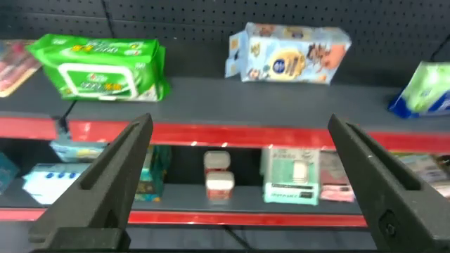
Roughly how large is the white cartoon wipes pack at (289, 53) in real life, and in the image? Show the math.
Real size ≈ 23.3 cm
Endpoints: (229, 50), (343, 57)
Apparent size = √((343 − 229)² + (57 − 50)²) = 114 px
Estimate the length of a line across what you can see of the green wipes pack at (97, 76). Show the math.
Real size ≈ 10.8 cm
Endpoints: (96, 99), (99, 38)
Apparent size = √((99 − 96)² + (99 − 38)²) = 61 px
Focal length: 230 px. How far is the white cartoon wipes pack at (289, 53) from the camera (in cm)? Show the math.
Depth = focal length × real size ÷ apparent size = 230 × 23.3 ÷ 114 = 47.0 cm
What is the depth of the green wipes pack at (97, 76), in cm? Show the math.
Depth = focal length × real size ÷ apparent size = 230 × 10.8 ÷ 61 = 40.7 cm
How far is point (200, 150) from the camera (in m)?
0.872
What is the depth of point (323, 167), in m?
0.835
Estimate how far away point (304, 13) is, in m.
0.585
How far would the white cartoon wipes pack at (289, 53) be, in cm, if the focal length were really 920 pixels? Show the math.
Depth = focal length × real size ÷ apparent size = 920 × 23.3 ÷ 114 = 188.0 cm
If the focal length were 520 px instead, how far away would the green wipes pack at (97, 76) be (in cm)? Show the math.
Depth = focal length × real size ÷ apparent size = 520 × 10.8 ÷ 61 = 92.1 cm
